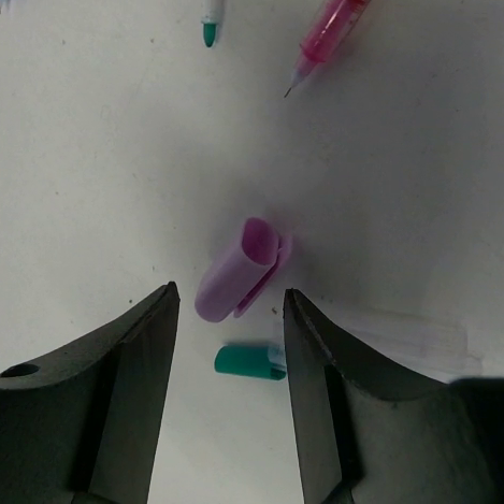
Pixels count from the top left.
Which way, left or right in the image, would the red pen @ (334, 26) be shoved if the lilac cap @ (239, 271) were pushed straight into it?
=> Right.
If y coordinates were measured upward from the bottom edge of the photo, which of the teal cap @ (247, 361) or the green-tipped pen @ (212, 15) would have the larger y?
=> The green-tipped pen.
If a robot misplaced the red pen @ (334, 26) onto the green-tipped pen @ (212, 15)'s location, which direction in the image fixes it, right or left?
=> Right.
